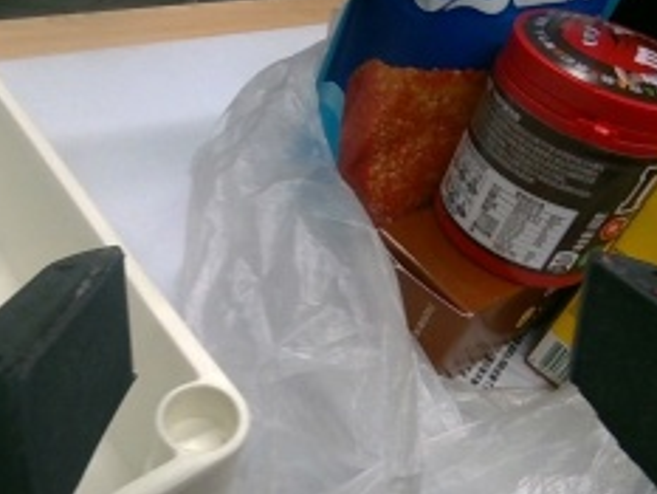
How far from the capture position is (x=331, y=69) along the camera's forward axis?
230mm

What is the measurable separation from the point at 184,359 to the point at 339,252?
4.7cm

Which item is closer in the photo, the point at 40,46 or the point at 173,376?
the point at 173,376

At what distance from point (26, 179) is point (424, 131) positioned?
0.143 m

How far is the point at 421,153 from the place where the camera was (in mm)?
243

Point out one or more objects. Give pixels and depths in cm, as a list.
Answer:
- jar (556, 159): 18.8 cm

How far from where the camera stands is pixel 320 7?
53.1 cm

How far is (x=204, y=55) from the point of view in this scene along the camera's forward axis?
41.0 cm

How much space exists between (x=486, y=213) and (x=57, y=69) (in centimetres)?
28.2

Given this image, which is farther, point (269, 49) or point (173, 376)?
point (269, 49)

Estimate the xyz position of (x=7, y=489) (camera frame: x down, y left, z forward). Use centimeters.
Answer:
(2.6, 3.4, 6.2)

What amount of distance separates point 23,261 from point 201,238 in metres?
0.093

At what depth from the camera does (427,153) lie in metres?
0.243

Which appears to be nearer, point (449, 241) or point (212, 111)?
point (449, 241)

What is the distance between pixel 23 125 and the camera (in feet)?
0.593

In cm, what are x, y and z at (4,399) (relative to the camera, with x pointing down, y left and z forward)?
(1.6, 3.3, 6.0)

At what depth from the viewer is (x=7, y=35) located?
1.341 ft

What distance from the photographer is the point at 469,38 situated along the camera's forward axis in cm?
21.1
